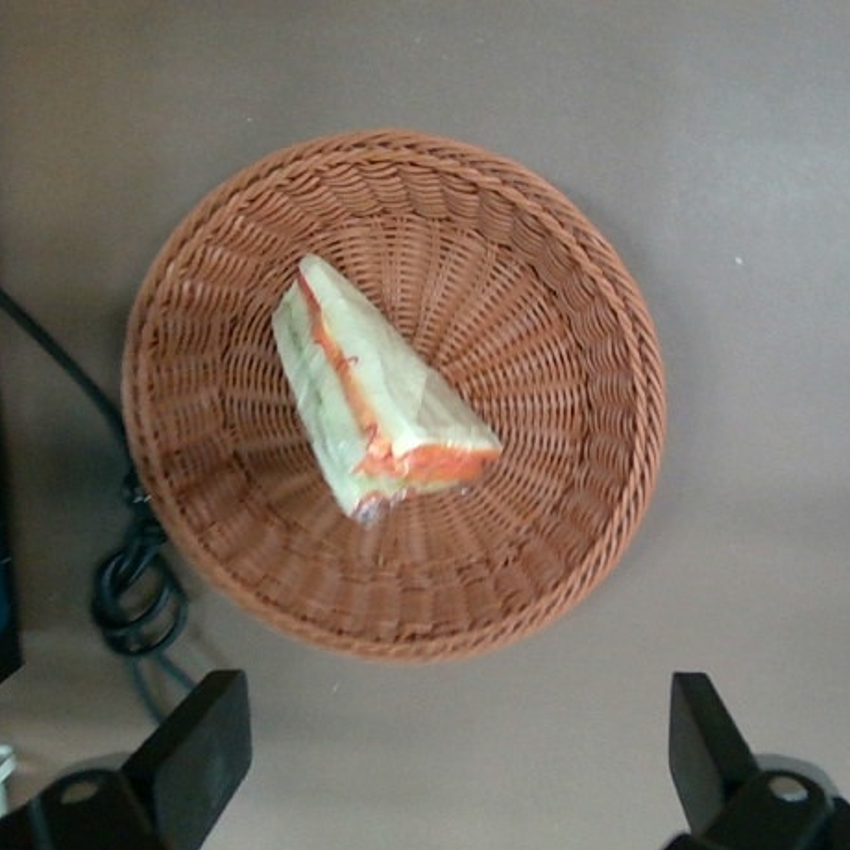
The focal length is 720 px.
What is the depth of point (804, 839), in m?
0.093
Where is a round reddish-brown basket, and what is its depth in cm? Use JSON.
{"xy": [551, 278], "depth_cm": 39.5}
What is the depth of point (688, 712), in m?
0.129
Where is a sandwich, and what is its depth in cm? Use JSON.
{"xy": [374, 398], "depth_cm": 32.9}
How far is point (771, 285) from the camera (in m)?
0.415
